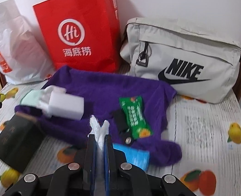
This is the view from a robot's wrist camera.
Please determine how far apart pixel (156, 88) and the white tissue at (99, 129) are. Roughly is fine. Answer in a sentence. The 3D distance between pixel (156, 88) and the white tissue at (99, 129) comes to 256 millimeters.
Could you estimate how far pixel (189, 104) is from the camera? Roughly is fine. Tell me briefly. The distance from the camera to pixel (189, 104) is 342 millimeters.
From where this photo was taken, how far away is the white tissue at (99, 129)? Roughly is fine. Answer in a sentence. The estimated depth of the white tissue at (99, 129) from the camera is 121 millimeters.
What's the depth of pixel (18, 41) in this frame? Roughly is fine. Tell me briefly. The camera is separated from pixel (18, 41) by 341 millimeters.
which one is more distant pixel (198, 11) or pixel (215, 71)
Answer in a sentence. In terms of distance to the camera, between pixel (198, 11) and pixel (215, 71) the larger belongs to pixel (198, 11).
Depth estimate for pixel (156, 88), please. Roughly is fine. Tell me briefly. The depth of pixel (156, 88) is 346 millimeters.
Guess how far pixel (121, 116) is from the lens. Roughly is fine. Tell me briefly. Pixel (121, 116) is at a depth of 310 millimeters.
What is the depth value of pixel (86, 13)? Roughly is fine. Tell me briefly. In camera coordinates, pixel (86, 13) has a depth of 314 millimeters.
